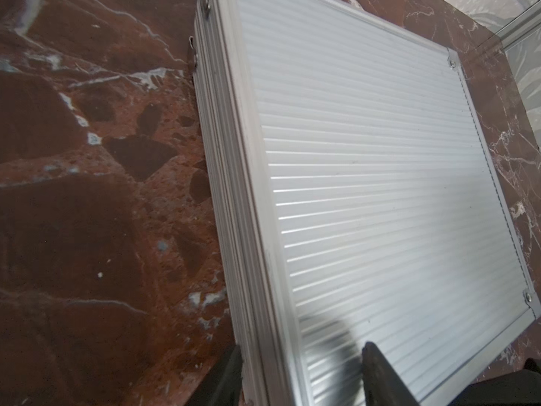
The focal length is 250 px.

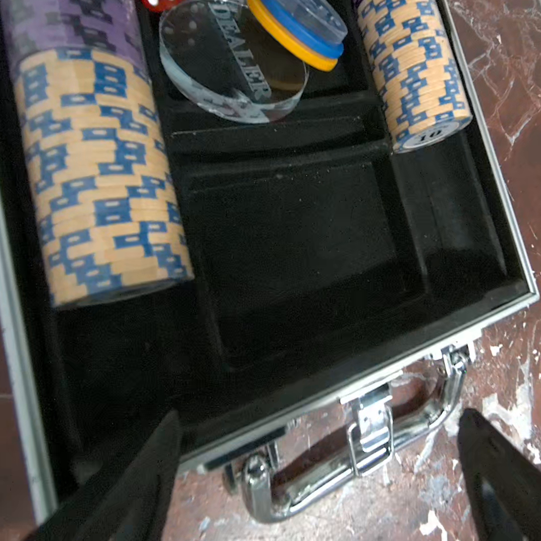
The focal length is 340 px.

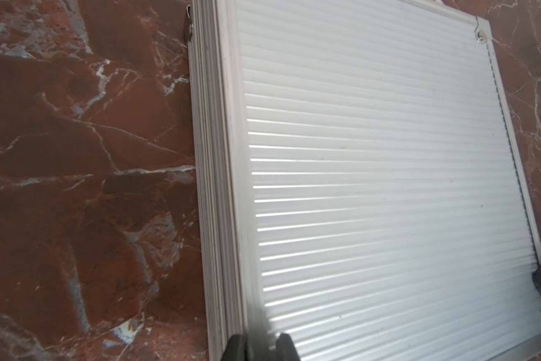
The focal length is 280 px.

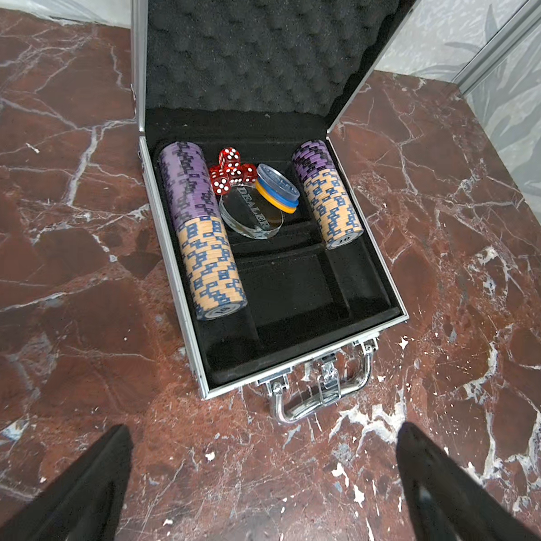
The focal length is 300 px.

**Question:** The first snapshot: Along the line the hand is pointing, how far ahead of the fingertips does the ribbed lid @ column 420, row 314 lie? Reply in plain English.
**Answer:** 2.5 centimeters more.

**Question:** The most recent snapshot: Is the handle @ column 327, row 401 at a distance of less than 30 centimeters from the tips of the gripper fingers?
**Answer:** Yes

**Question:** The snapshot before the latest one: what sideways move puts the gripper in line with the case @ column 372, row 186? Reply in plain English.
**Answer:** Roughly 5.3 centimeters right.

